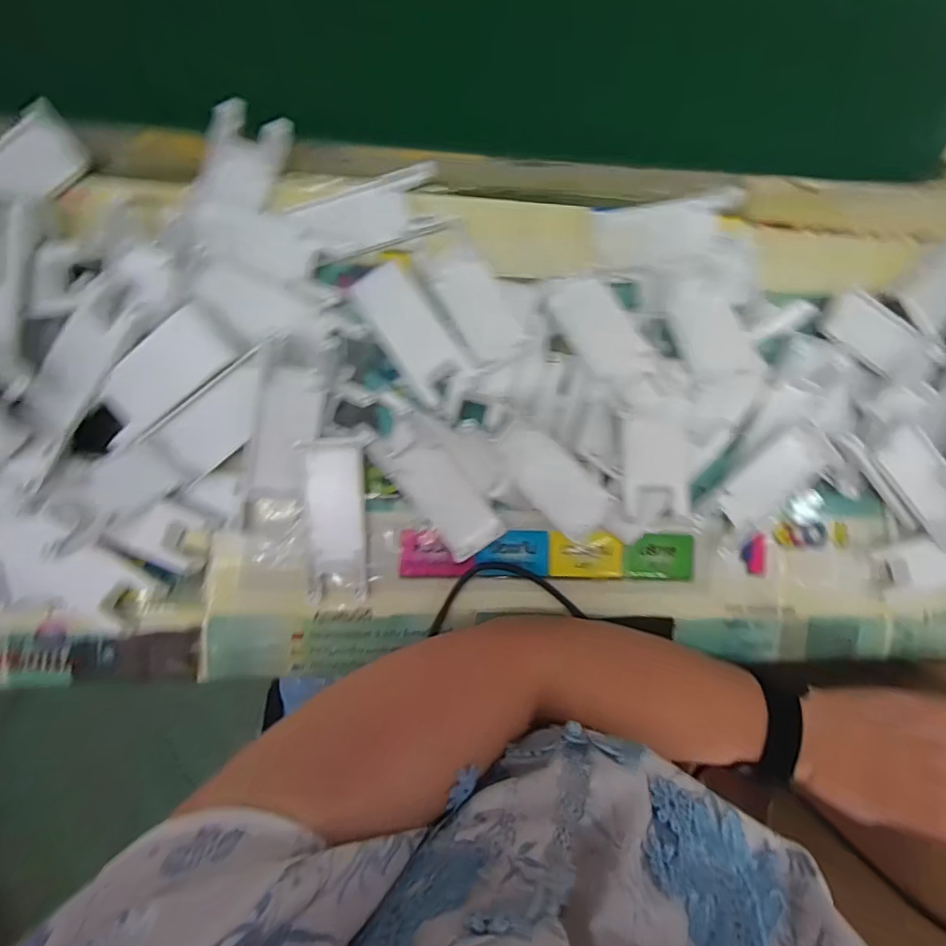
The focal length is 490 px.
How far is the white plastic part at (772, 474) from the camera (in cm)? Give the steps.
Opposite edges: (726, 520), (823, 438)
Real size ≈ 8.9 cm
Size in pixels = √((823 − 726)² + (520 − 438)²) = 127 px
Distance = focal length × real size ÷ size in pixels = 490 × 8.9 ÷ 127 = 34.3 cm
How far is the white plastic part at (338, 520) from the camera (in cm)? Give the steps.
Opposite edges: (330, 438), (337, 603)
Real size ≈ 10.7 cm
Size in pixels = √((337 − 330)² + (603 − 438)²) = 165 px
Distance = focal length × real size ÷ size in pixels = 490 × 10.7 ÷ 165 = 31.8 cm
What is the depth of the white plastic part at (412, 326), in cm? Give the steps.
Opposite edges: (368, 272), (459, 403)
Real size ≈ 10.2 cm
Size in pixels = √((459 − 368)² + (403 − 272)²) = 160 px
Distance = focal length × real size ÷ size in pixels = 490 × 10.2 ÷ 160 = 31.2 cm
